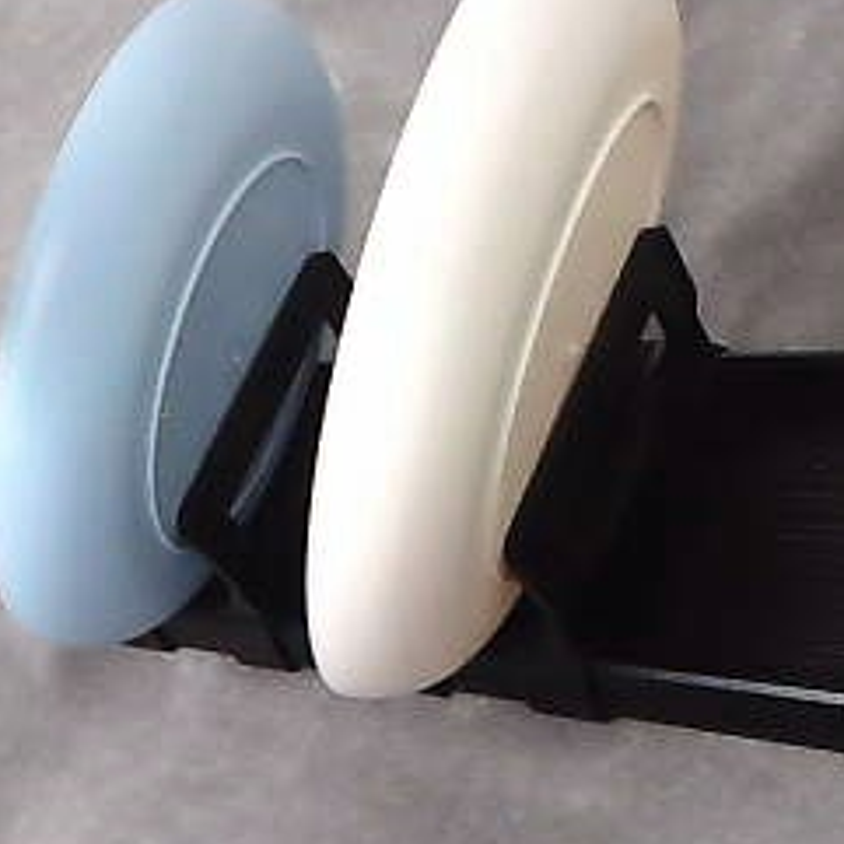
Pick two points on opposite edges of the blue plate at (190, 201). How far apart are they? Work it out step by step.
Physical size ≈ 18.3 cm
Edge pixels: (33, 628), (272, 0)
Apparent size = √((272 - 33)² + (628 - 0)²) = 672 px
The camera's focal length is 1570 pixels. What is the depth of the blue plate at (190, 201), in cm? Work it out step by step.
Depth = focal length × physical size / apparent size = 1570 × 18.3 / 672 = 42.8 cm
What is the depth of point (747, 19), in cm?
55.5
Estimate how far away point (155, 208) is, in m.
0.388
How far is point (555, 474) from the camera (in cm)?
39.6
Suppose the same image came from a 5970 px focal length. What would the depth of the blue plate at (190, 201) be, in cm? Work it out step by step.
Depth = focal length × physical size / apparent size = 5970 × 18.3 / 672 = 162.6 cm
